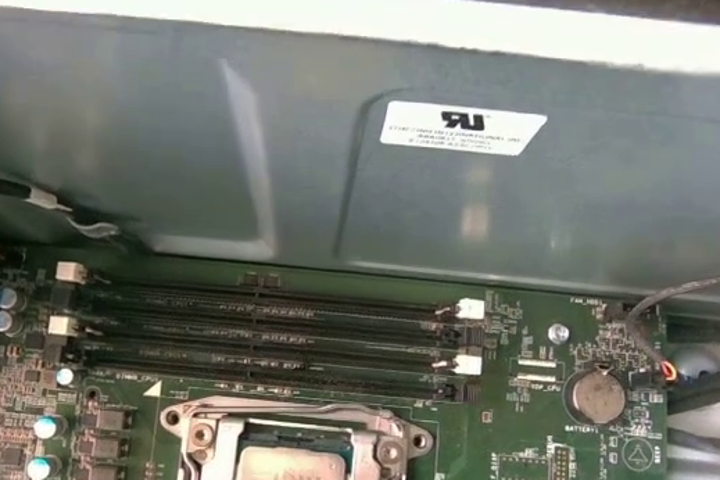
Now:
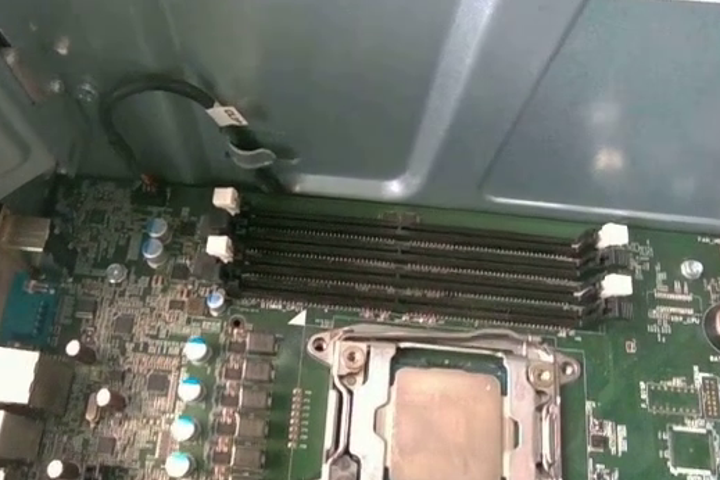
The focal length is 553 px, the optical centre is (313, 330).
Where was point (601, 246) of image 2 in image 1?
[460, 316]
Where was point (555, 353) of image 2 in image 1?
[408, 425]
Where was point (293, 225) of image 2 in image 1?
[148, 291]
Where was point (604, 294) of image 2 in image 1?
[457, 371]
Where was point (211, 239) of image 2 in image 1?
[53, 319]
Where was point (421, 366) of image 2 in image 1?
[268, 444]
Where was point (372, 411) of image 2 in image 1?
out of view
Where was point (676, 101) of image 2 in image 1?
[499, 212]
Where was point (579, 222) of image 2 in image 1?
[451, 282]
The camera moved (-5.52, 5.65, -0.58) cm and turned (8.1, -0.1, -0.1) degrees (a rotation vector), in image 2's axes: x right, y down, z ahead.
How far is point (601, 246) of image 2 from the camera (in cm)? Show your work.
Match in image 1: (460, 316)
Lens distortion: small
With the camera's turn undone = (460, 316) rotated by (-8.1, 0.1, 0.1) degrees = (462, 395)
Shift in y = 395 - 246 = 149 px
Pixels from centre = 395 - 330 = 65 px
Depth = (focal length * move down - pixels from centre * move ahead) / shift = (553 * 5.65 - 65 * (-0.58)) / 149 = (3124.45 - (-37.7)) / 149 = 3162.15 / 149 = 21.2 cm
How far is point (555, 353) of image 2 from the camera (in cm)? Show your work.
Match in image 1: (408, 425)
Lens distortion: small
With the camera's turn undone = (408, 425) rotated by (-8.1, 0.1, 0.1) degrees = (412, 508)
Shift in y = 508 - 353 = 155 px
Pixels from centre = 508 - 330 = 178 px
Depth = (focal length * move down - pixels from centre * move ahead) / shift = (553 * 5.65 - 178 * (-0.58)) / 155 = (3124.45 - (-103.24)) / 155 = 3227.69 / 155 = 20.8 cm
